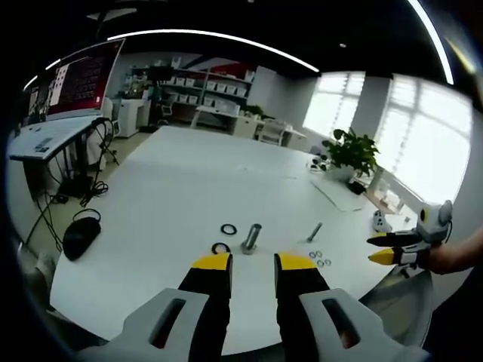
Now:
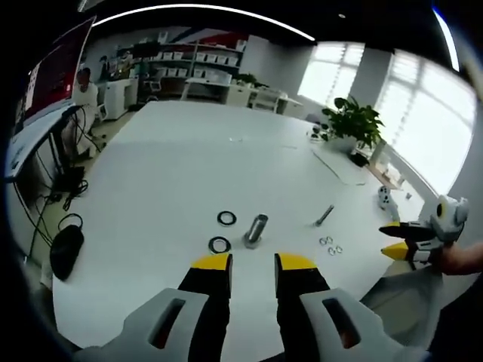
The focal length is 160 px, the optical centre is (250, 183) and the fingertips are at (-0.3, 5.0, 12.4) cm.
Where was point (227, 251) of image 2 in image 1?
[227, 253]
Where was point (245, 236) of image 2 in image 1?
[243, 244]
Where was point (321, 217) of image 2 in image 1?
[312, 234]
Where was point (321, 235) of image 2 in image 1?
[311, 250]
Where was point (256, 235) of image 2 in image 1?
[252, 242]
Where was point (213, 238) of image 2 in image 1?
[216, 244]
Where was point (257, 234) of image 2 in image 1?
[253, 241]
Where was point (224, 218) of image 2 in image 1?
[226, 229]
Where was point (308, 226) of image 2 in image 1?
[299, 242]
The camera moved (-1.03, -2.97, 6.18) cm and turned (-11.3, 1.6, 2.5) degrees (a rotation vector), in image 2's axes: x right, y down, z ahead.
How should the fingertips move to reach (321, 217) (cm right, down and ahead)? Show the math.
Match in image 1: (312, 234)
Lens distortion: too large to triangulate
Depth ≈ 32.8 cm
Right of the camera ≈ 15.9 cm
Down from the camera ≈ 7.6 cm
From the fingertips = (right, down, depth) - fingertips = (15.9, 7.6, 32.8) - (-0.3, 5.0, 12.4) = (16.2, 2.6, 20.4) cm
Is that point where the fingertips would close? no
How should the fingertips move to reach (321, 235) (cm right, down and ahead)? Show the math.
Match in image 1: (311, 250)
Lens distortion: too large to triangulate
Depth ≈ 31.5 cm
Right of the camera ≈ 15.6 cm
Down from the camera ≈ 11.5 cm
From the fingertips = (right, down, depth) - fingertips = (15.6, 11.5, 31.5) - (-0.3, 5.0, 12.4) = (15.9, 6.5, 19.1) cm
Is that point where the fingertips would close? no
